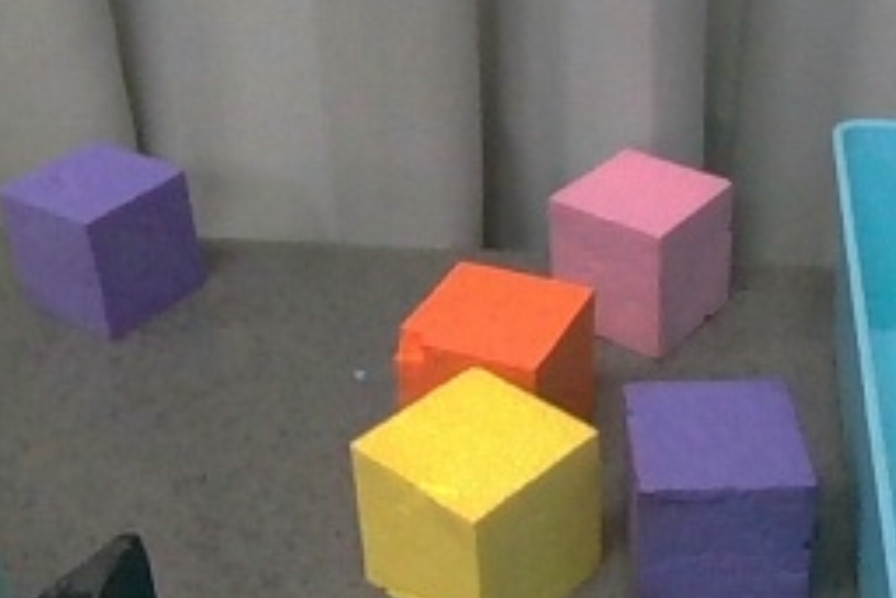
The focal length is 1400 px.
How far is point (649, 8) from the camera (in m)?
0.625
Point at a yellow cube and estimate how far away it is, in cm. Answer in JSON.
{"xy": [481, 480], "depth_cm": 44.5}
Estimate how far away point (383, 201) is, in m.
0.695
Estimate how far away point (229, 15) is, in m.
0.664
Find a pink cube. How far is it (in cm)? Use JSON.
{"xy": [642, 225], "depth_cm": 59.7}
